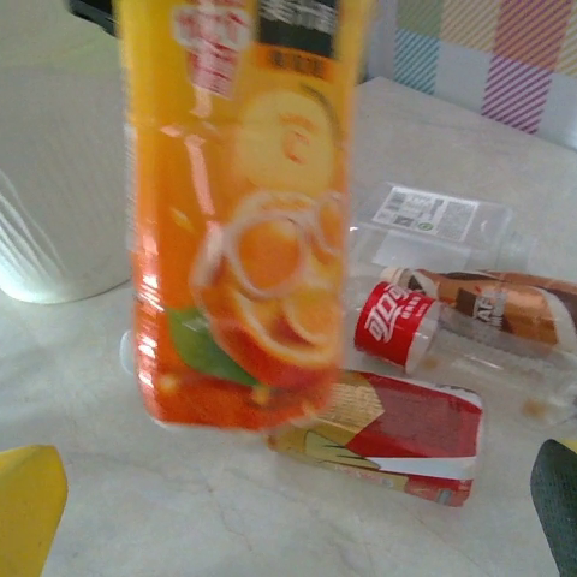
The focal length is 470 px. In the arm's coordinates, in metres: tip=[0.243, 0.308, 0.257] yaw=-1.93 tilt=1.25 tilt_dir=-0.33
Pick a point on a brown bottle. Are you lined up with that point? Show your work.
Brown bottle: at (513, 307)
Where the gripper would land, going straight down: below the picture
Gap right in the picture ≈ 0.147 m
Gap up in the picture ≈ 0.198 m
Picture right, in the arm's axes = (cos(yaw), sin(yaw)) = (cos(-1.93), sin(-1.93)) = (-0.352, -0.936)
Picture up, in the arm's axes = (-sin(yaw), cos(yaw)) = (0.936, -0.352)
Move = gap right · picture right + gap up · picture up = 0.147 · (-0.352, -0.936) + 0.198 · (0.936, -0.352) = (0.134, -0.207) m
Target = tip + move = (0.243, 0.308) + (0.134, -0.207) = (0.377, 0.101) m
Distance to move = √(0.134² + (-0.207)²) = 0.247 m
Lined up (within 0.02 m)? 0.247 ≥ 0.02, so no
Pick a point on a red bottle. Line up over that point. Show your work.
Red bottle: at (393, 439)
Where the gripper would land, going straight down: below the picture
Gap right in the picture ≈ 0.042 m
Gap up in the picture ≈ 0.097 m
Picture right, in the arm's axes = (cos(yaw), sin(yaw)) = (cos(-1.93), sin(-1.93)) = (-0.352, -0.936)
Picture up, in the arm's axes = (-sin(yaw), cos(yaw)) = (0.936, -0.352)
Move = gap right · picture right + gap up · picture up = 0.042 · (-0.352, -0.936) + 0.097 · (0.936, -0.352) = (0.076, -0.073) m
Target = tip + move = (0.243, 0.308) + (0.076, -0.073) = (0.319, 0.235) m
Distance to move = √(0.076² + (-0.073)²) = 0.105 m
Lined up already (within 0.02 m)? 0.105 ≥ 0.02, so no
